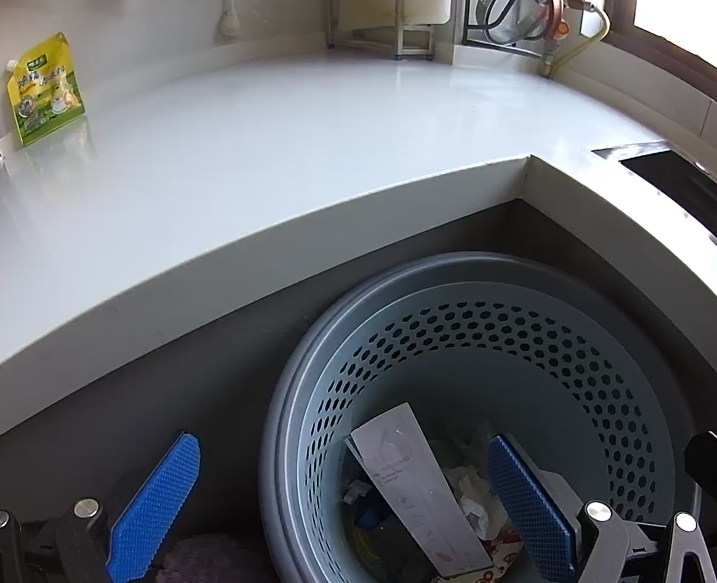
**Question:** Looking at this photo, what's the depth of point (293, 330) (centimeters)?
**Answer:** Roughly 20.3cm from the viewpoint.

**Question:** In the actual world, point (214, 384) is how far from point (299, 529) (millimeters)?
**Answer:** Close to 98mm.

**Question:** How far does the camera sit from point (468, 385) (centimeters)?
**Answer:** 31.8cm.

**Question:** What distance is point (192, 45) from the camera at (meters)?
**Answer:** About 0.491m.

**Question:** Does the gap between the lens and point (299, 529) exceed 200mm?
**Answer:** no

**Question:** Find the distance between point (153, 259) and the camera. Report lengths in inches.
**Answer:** Around 5.1in.

